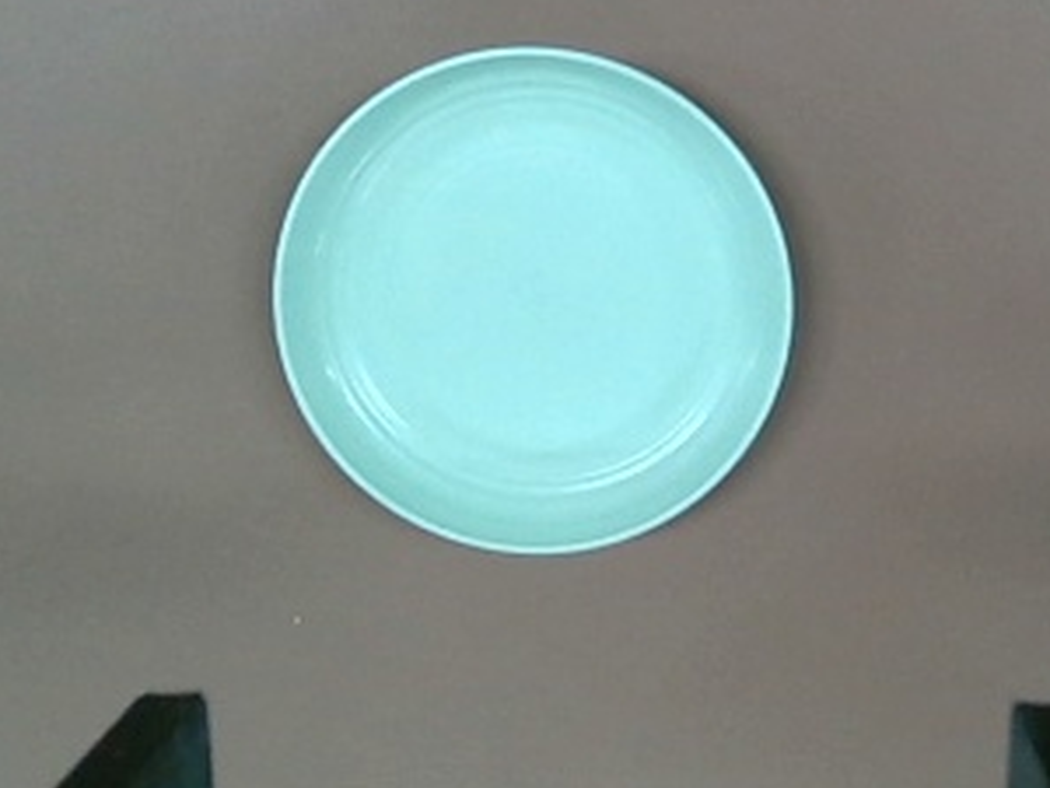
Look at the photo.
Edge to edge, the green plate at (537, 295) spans 20 cm.
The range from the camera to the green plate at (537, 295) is 53 cm.
